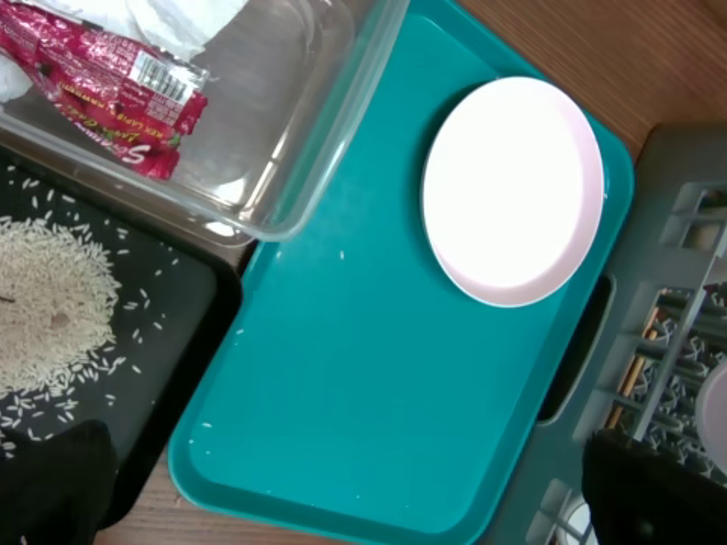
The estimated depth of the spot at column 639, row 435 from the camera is 389 mm.
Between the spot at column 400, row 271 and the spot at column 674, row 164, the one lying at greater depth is the spot at column 674, row 164.
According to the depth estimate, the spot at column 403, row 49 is 371 mm from the camera.
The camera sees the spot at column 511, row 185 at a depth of 422 mm.
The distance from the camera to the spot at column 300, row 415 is 379 mm.
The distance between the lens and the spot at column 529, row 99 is 402 mm.
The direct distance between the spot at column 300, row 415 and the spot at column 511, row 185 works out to 258 mm.
